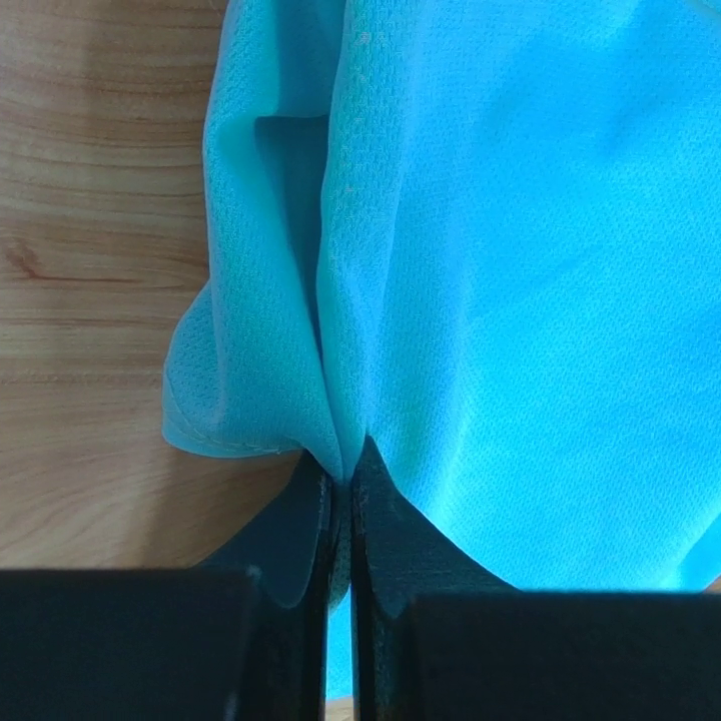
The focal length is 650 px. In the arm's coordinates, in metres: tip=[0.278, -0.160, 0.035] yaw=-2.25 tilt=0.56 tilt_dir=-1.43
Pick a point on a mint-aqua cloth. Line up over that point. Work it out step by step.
Mint-aqua cloth: pixel (593, 218)
Going straight down, the gripper lands at: (301, 391)
Offset right in the image ~ 0.074 m
Offset up in the image ~ 0.043 m
Image right, in the arm's axes = (cos(yaw), sin(yaw)) = (cos(-2.25), sin(-2.25)) = (-0.628, -0.778)
Image up, in the arm's axes = (-sin(yaw), cos(yaw)) = (0.778, -0.628)
Move = offset right * image right + offset up * image up = 0.074 * (-0.628, -0.778) + 0.043 * (0.778, -0.628) = (-0.013, -0.085) m
Target = tip + move = (0.278, -0.160) + (-0.013, -0.085) = (0.265, -0.245) m
Length of the move = sqrt((-0.013)**2 + (-0.085)**2) = 0.086 m
Already lined up (within 0.02 m)? 0.086 >= 0.02, so no
